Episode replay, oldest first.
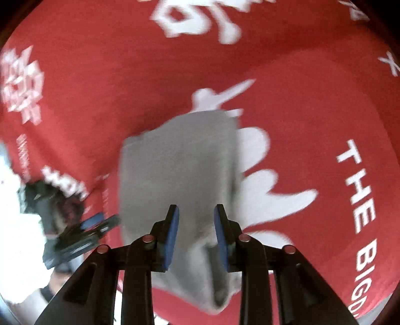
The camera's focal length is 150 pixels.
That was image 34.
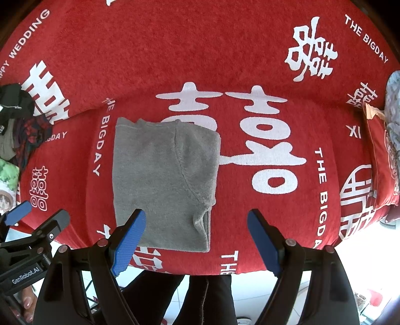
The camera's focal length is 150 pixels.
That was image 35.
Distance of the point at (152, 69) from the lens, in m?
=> That's 0.318 m.
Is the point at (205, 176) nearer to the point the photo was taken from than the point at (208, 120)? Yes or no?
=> yes
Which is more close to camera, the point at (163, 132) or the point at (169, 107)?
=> That would be the point at (163, 132).
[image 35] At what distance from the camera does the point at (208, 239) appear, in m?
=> 0.293 m.
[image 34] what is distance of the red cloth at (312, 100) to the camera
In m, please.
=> 0.153 m.
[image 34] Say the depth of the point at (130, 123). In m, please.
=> That's 0.317 m.
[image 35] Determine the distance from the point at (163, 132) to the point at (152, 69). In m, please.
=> ~0.176 m
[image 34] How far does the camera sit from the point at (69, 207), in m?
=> Depth: 0.642 m.
